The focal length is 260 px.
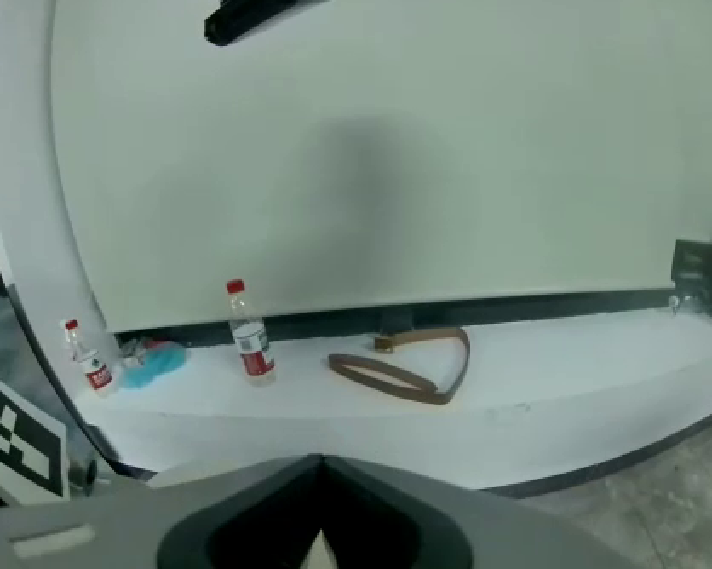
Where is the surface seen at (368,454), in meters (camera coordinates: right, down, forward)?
(0.031, 0.306, 0.406)

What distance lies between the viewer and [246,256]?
520mm

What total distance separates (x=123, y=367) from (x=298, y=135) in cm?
79.5

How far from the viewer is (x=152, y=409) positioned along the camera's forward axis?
412mm

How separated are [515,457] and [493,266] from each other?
385mm

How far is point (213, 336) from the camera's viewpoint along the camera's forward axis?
0.68 metres

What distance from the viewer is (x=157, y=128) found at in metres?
0.44

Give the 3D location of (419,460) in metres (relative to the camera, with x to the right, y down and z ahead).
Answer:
(0.130, 0.324, 0.410)

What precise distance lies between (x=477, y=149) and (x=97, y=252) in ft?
3.11

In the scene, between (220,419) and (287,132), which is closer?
(220,419)

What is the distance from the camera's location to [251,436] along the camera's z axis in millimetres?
404

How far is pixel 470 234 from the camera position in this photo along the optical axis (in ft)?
1.61

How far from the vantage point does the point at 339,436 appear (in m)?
0.40

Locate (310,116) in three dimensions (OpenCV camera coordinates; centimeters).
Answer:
(-7.4, -31.2, 44.2)

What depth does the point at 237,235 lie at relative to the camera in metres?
0.51

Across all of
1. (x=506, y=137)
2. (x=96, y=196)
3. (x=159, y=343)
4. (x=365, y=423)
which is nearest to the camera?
(x=365, y=423)

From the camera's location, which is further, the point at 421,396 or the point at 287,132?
the point at 287,132

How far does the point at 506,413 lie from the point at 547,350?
0.704 feet

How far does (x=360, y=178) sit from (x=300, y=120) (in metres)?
0.15

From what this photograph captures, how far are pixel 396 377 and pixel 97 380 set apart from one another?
2.418 ft

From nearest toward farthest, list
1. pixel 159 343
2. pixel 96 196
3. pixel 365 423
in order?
pixel 365 423
pixel 96 196
pixel 159 343

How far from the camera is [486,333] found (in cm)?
59.3
